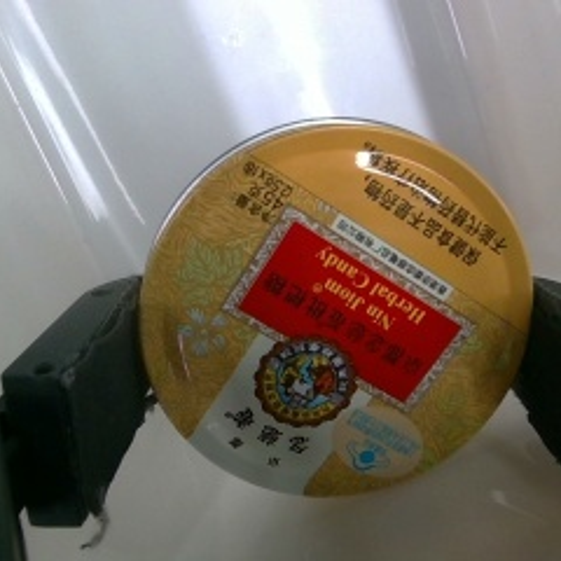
- Can the hand, opened 30 mm, get around the round gold candy tin seen at (335,307)? (yes/no)
- No
